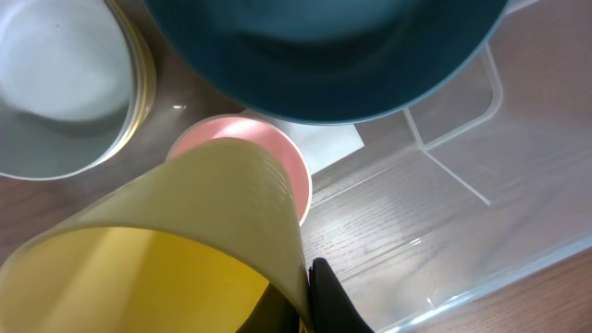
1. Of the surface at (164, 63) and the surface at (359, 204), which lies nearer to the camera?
The surface at (164, 63).
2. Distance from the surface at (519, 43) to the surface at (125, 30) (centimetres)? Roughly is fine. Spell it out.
Twenty-eight centimetres.
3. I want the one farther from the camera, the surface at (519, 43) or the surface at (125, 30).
The surface at (519, 43).
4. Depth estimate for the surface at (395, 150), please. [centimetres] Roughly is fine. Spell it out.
Twenty-five centimetres.
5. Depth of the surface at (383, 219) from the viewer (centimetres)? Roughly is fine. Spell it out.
Twenty-seven centimetres.
